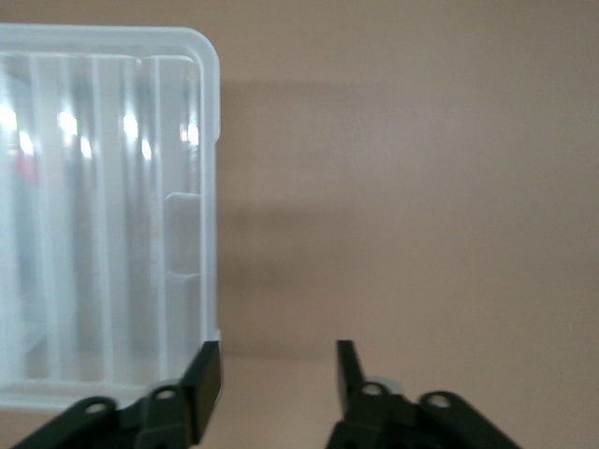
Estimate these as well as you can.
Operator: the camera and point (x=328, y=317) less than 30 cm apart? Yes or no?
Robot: no
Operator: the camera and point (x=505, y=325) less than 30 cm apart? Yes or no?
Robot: no
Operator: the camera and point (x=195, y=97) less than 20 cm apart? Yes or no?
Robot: no
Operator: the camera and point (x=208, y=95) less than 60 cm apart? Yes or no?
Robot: yes
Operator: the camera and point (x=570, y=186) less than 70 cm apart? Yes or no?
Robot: yes
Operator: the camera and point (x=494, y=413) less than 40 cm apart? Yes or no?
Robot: no
